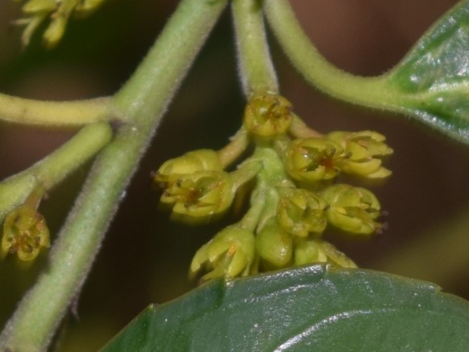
The depth of the inflorescence near (276, 191) is three inches.
The yellow-green flower near (200, 195) has a depth from the camera of three inches.
From where the picture was taken, the pale green stem segment near (316, 60) is about three inches away.
